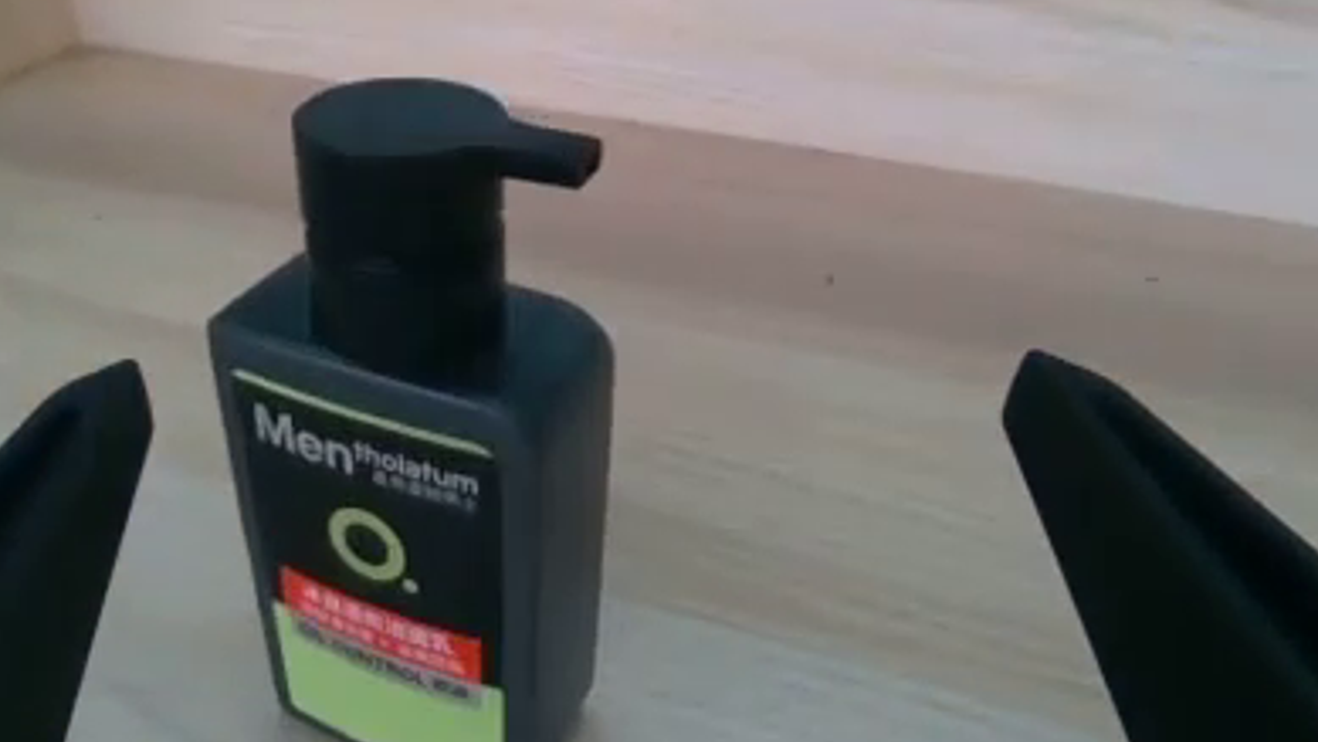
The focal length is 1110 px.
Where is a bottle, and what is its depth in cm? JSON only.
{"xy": [418, 509], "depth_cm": 19.1}
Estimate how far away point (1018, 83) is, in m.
0.40
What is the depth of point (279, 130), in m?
0.48
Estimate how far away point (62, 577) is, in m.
0.10
